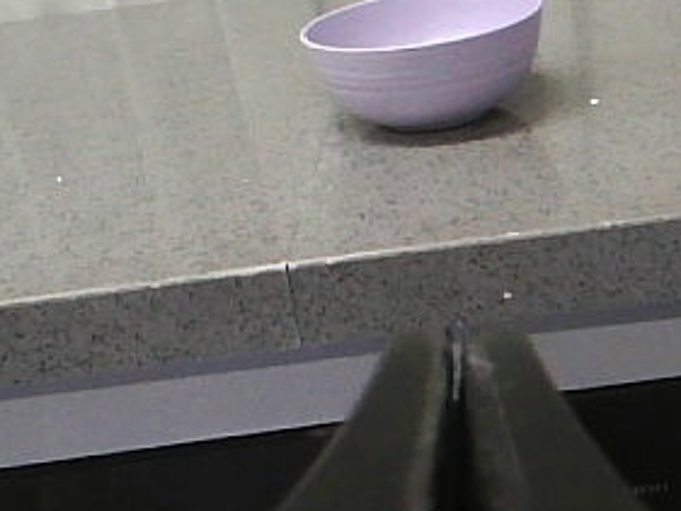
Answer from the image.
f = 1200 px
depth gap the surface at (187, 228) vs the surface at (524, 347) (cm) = 46
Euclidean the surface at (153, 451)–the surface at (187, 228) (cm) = 10
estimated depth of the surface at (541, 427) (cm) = 10
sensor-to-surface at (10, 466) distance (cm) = 58
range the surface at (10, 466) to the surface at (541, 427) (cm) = 51
